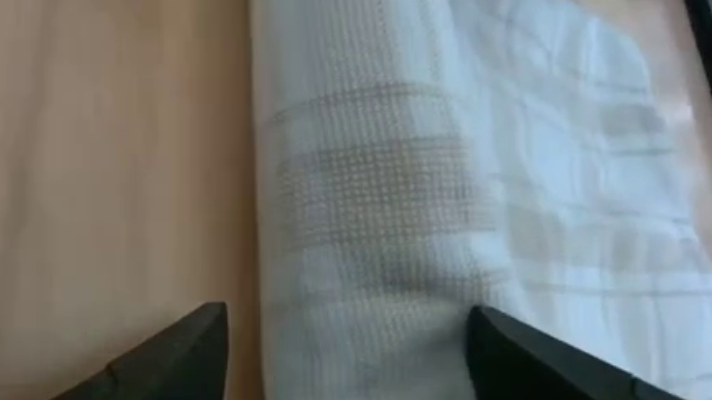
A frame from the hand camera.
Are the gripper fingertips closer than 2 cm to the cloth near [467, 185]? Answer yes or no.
No

